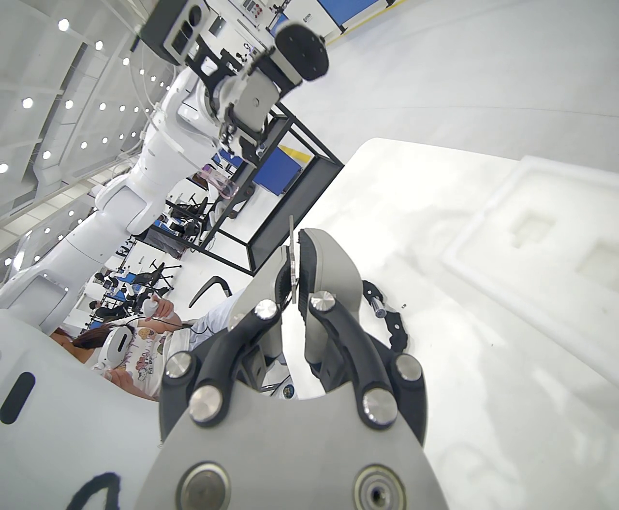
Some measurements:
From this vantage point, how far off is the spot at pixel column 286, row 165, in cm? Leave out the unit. 239.5
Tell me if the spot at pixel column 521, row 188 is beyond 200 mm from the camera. Yes.
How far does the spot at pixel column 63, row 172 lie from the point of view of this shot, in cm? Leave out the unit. 429.1
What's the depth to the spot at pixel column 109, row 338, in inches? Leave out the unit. 29.7
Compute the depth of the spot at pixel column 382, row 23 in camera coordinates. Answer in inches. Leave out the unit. 113.6
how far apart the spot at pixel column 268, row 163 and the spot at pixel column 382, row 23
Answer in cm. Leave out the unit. 266.3
